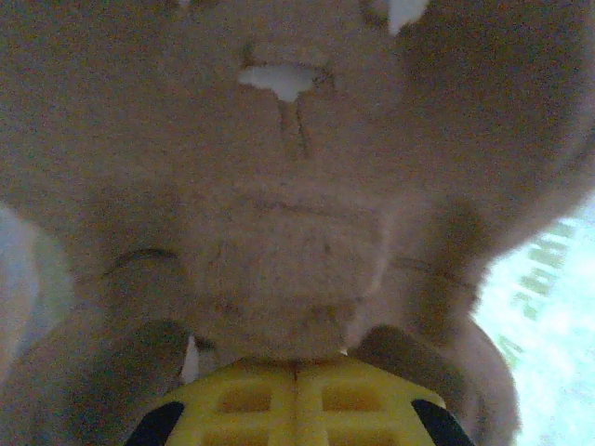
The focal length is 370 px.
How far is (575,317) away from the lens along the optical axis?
13.1 centimetres

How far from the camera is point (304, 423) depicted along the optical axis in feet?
0.19

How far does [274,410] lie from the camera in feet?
0.20

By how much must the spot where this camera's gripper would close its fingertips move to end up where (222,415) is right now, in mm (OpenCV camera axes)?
(-12, -4, -34)

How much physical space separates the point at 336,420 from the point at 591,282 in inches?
4.70

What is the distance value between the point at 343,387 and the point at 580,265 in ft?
0.34

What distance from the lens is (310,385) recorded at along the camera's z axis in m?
0.07

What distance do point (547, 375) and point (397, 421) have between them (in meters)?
0.12

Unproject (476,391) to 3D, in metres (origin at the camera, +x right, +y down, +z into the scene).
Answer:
(0.041, 0.037, 0.081)

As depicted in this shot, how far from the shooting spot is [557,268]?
0.12 metres

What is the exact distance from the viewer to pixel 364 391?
0.228 ft

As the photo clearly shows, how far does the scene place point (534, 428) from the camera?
0.15m

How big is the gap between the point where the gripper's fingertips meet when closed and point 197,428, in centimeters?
4.0

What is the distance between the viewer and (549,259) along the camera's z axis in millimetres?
122

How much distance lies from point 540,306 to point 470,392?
0.222ft

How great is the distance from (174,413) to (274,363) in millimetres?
24

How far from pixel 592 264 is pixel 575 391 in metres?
0.06

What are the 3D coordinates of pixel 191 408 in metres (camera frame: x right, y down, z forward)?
(-0.017, 0.031, 0.061)

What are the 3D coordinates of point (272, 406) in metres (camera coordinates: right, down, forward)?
(-0.003, 0.031, 0.062)

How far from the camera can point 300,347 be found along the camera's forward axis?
0.08 m
